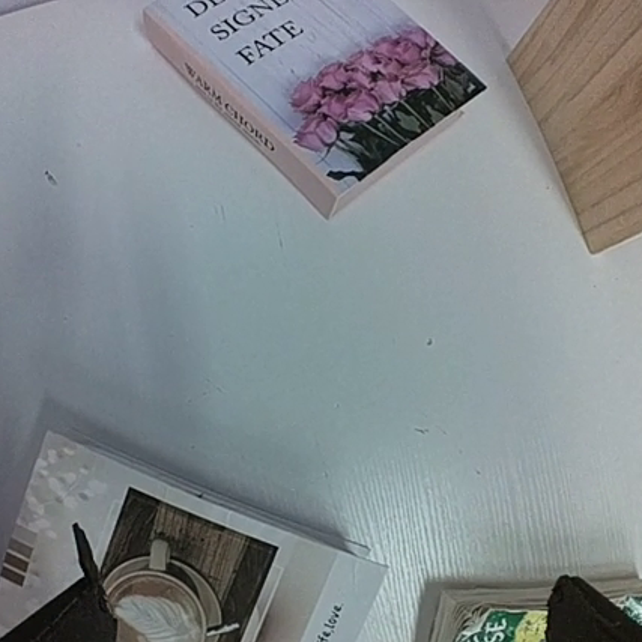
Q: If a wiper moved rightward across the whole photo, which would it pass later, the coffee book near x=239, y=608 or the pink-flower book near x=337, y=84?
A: the pink-flower book
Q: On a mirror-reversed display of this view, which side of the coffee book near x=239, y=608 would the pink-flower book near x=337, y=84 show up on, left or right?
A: left
